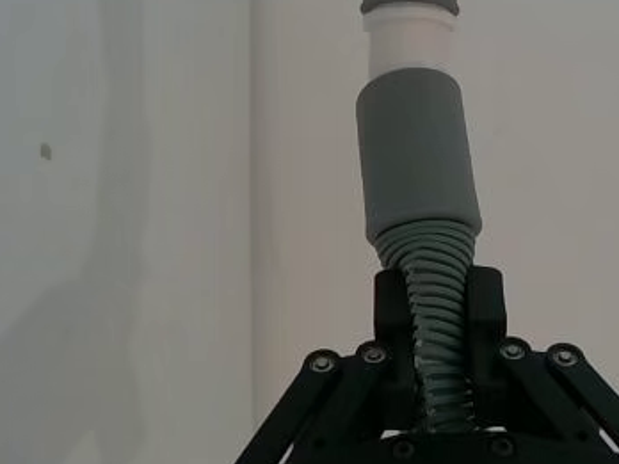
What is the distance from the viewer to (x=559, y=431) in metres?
0.13

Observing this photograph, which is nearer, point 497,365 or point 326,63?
point 497,365

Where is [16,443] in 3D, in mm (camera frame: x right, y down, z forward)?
(-80, 58, 208)

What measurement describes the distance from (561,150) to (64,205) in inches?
10.47

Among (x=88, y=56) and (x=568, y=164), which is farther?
(x=568, y=164)

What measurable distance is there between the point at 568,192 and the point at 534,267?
46 mm

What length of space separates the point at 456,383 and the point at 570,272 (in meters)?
0.23

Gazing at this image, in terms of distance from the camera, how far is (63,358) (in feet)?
0.74

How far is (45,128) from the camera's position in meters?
0.23

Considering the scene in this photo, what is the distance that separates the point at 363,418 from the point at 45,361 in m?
0.12

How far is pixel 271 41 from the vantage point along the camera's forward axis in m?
0.37

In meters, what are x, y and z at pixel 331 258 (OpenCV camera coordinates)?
(0.014, 0.015, 0.411)

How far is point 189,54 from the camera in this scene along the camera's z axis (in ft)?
0.98

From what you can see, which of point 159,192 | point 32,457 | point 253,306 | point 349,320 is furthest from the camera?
point 349,320

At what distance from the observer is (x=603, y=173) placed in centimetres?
36.5

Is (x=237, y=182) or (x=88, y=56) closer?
(x=88, y=56)

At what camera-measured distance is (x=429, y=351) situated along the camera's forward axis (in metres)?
0.15

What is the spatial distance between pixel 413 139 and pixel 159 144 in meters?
0.14

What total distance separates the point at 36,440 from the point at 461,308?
13.2cm

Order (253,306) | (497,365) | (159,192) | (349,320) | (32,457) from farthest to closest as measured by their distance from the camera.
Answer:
(349,320)
(253,306)
(159,192)
(32,457)
(497,365)

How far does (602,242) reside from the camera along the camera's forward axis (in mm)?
356

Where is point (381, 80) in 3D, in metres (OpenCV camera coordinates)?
(0.018, -0.037, 0.169)

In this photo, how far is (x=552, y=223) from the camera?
0.37 m
